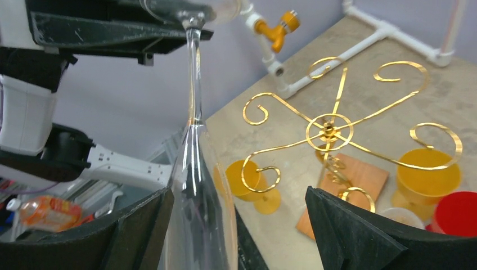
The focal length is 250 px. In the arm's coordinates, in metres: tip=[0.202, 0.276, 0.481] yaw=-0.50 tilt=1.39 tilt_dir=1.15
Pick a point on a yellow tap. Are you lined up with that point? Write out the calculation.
Yellow tap: pixel (288, 25)
Spot straight below the gripper: (330, 258)
Error right in the picture ≈ 0.028 m (as if seen from straight overhead; perspective puts the point's pixel left of the landing spot)
Error up in the picture ≈ 0.385 m
Picture right, in the arm's axes = (cos(yaw), sin(yaw)) = (cos(-0.50), sin(-0.50)) = (0.878, -0.479)
Picture up, in the arm's axes = (-sin(yaw), cos(yaw)) = (0.479, 0.878)
Move = error right × picture right + error up × picture up = 0.028 × (0.878, -0.479) + 0.385 × (0.479, 0.878) = (0.209, 0.325) m
Target = tip + move = (0.202, 0.276) + (0.209, 0.325) = (0.411, 0.601) m
Length of the move = √(0.209² + 0.325²) = 0.386 m
Lined up (within 0.02 m)? 0.386 ≥ 0.02, so no
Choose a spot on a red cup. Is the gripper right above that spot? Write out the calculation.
Red cup: pixel (454, 219)
Spot straight below the gripper: (330, 258)
Error right in the picture ≈ 0.198 m
Error up in the picture ≈ 0.030 m
Picture right, in the arm's axes = (cos(yaw), sin(yaw)) = (cos(-0.50), sin(-0.50)) = (0.878, -0.479)
Picture up, in the arm's axes = (-sin(yaw), cos(yaw)) = (0.479, 0.878)
Move = error right × picture right + error up × picture up = 0.198 × (0.878, -0.479) + 0.030 × (0.479, 0.878) = (0.188, -0.069) m
Target = tip + move = (0.202, 0.276) + (0.188, -0.069) = (0.390, 0.207) m
Length of the move = √(0.188² + (-0.069)²) = 0.200 m
Lined up (within 0.02 m)? 0.200 ≥ 0.02, so no
